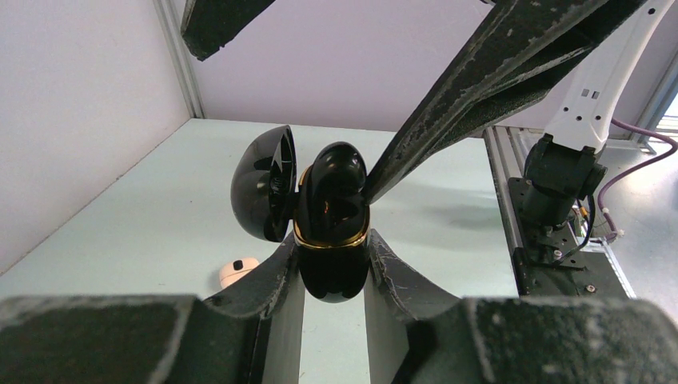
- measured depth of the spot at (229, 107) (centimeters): 88.7
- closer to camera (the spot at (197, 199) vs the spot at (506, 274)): spot at (506, 274)
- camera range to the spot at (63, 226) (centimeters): 55.9
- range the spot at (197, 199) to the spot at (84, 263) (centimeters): 18.7
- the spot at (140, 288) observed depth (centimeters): 45.8
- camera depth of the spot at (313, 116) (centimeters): 85.3
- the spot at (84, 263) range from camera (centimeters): 49.6
